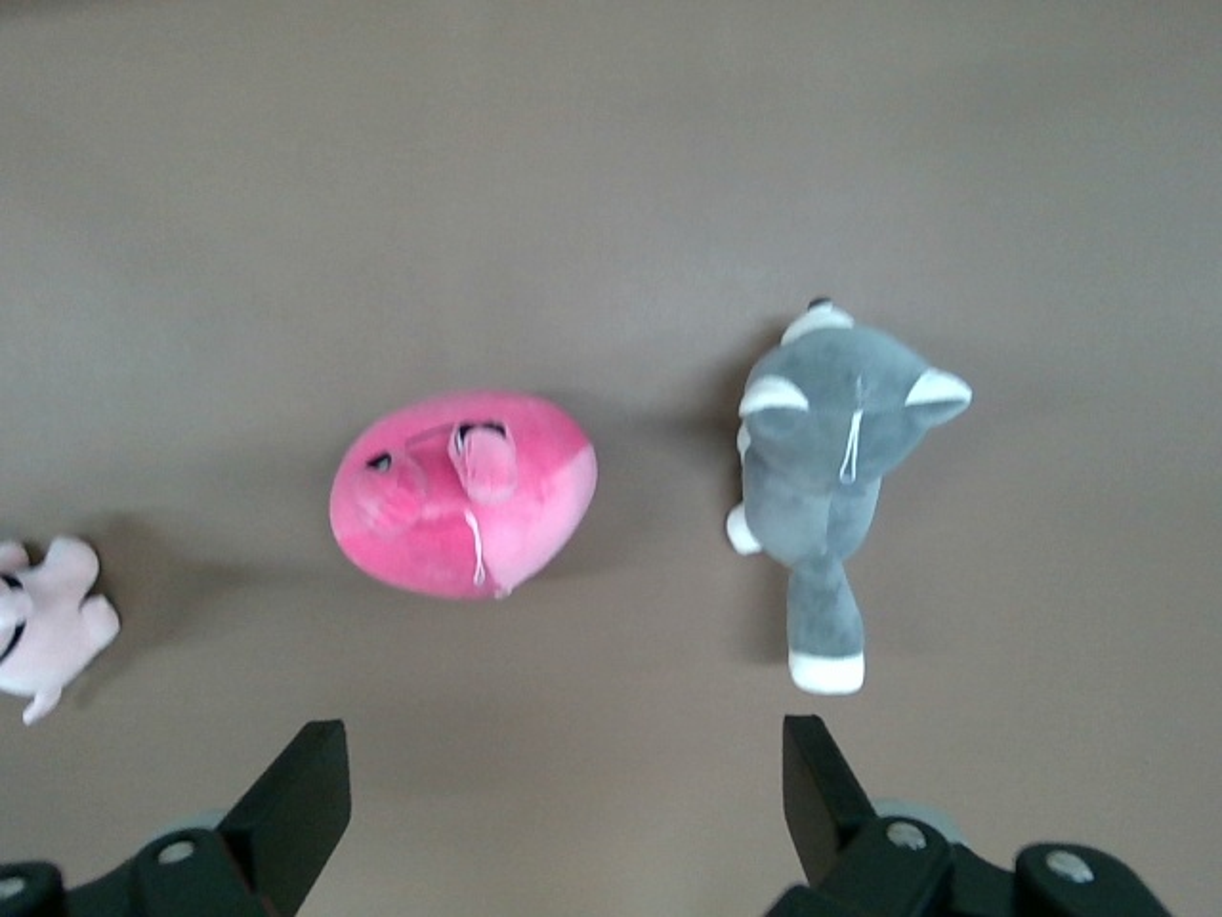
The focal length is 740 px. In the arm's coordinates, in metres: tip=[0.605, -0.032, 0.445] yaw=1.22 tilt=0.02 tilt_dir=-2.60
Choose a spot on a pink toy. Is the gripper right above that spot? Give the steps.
Pink toy: pixel (464, 493)
Where the gripper would land: (606, 478)
Offset right in the picture ≈ -0.082 m
Offset up in the picture ≈ 0.012 m, after correcting for the viewing angle (in raw pixels, the point is below the landing spot)
Picture right, in the arm's axes = (cos(yaw), sin(yaw)) = (cos(1.22), sin(1.22)) = (0.344, 0.939)
Picture up, in the arm's axes = (-sin(yaw), cos(yaw)) = (-0.939, 0.344)
Move = offset right × picture right + offset up × picture up = -0.082 × (0.344, 0.939) + 0.012 × (-0.939, 0.344) = (-0.039, -0.073) m
New position = tip + move = (0.605, -0.032) + (-0.039, -0.073) = (0.566, -0.105) m
Length of the move = √((-0.039)² + (-0.073)²) = 0.083 m
Lined up (within 0.02 m)? 0.083 ≥ 0.02, so no
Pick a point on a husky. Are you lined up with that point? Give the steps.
Husky: pixel (833, 459)
Where the gripper would land: (606, 478)
Offset right in the picture ≈ 0.145 m
Offset up in the picture ≈ 0.029 m
Picture right, in the arm's axes = (cos(yaw), sin(yaw)) = (cos(1.22), sin(1.22)) = (0.344, 0.939)
Picture up, in the arm's axes = (-sin(yaw), cos(yaw)) = (-0.939, 0.344)
Move = offset right × picture right + offset up × picture up = 0.145 × (0.344, 0.939) + 0.029 × (-0.939, 0.344) = (0.023, 0.146) m
New position = tip + move = (0.605, -0.032) + (0.023, 0.146) = (0.628, 0.114) m
Length of the move = √(0.023² + 0.146²) = 0.148 m
Lined up (within 0.02 m)? 0.148 ≥ 0.02, so no
